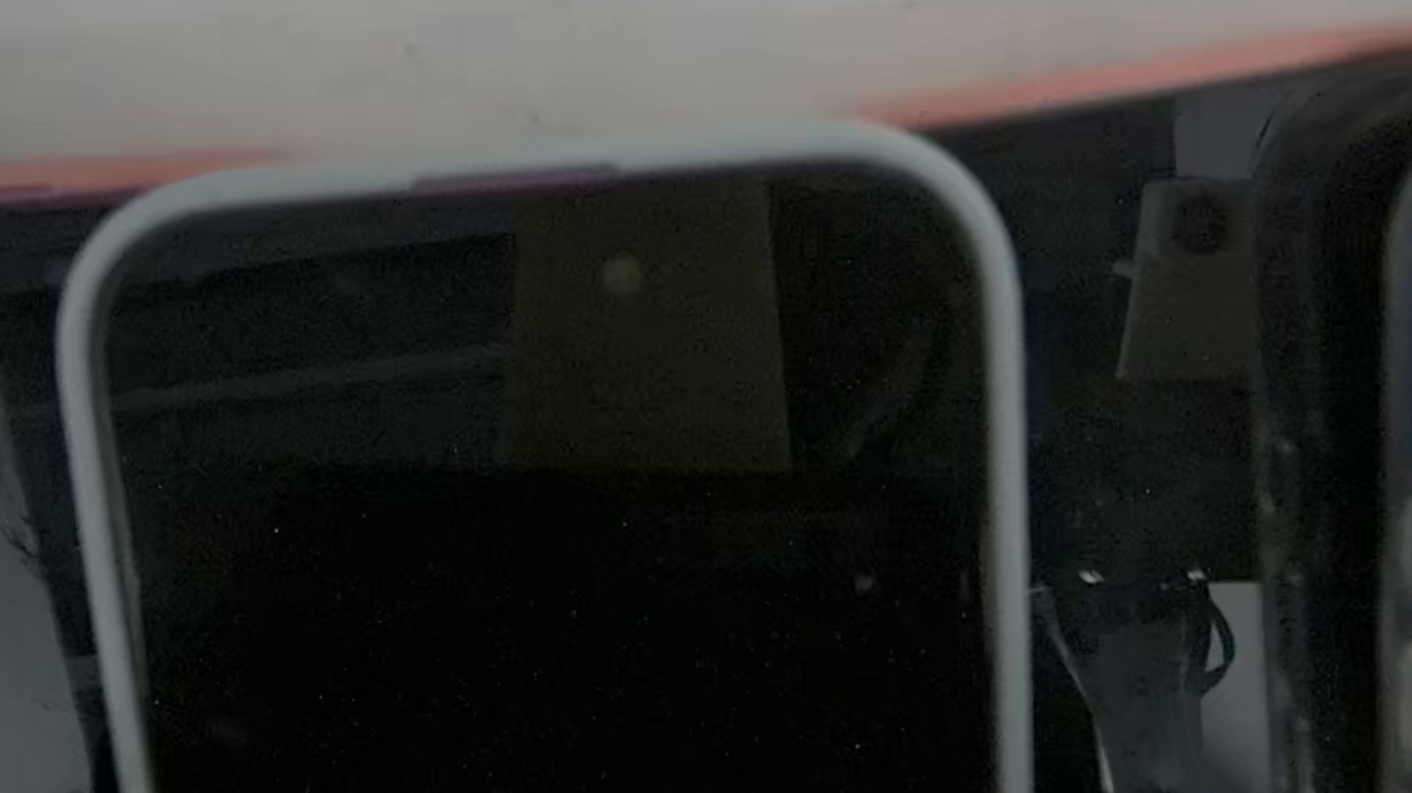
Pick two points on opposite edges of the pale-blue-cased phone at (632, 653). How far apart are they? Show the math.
Actual size ≈ 7.3 cm
Endpoints: (106, 667), (1025, 643)
Size in the image = √((1025 - 106)² + (667 - 643)²) = 919 px
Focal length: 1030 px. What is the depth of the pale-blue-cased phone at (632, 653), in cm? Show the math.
Distance = focal length × actual size / size in the image = 1030 × 7.3 / 919 = 8.2 cm
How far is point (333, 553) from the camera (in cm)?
8.0
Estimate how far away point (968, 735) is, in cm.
8.1
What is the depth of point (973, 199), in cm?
7.6
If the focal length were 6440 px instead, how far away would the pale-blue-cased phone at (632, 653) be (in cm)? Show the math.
Distance = focal length × actual size / size in the image = 6440 × 7.3 / 919 = 51.2 cm
